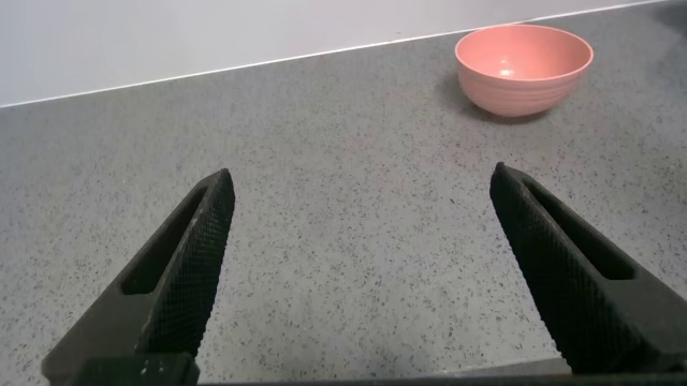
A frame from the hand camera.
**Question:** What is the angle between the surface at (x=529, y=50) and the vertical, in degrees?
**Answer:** 25

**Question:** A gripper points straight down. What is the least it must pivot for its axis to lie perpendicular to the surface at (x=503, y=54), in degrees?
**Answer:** 59

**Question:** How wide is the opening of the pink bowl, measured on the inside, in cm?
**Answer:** 13.7

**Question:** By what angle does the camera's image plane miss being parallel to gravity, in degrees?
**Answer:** 45

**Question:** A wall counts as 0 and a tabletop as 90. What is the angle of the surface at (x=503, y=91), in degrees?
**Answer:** 19

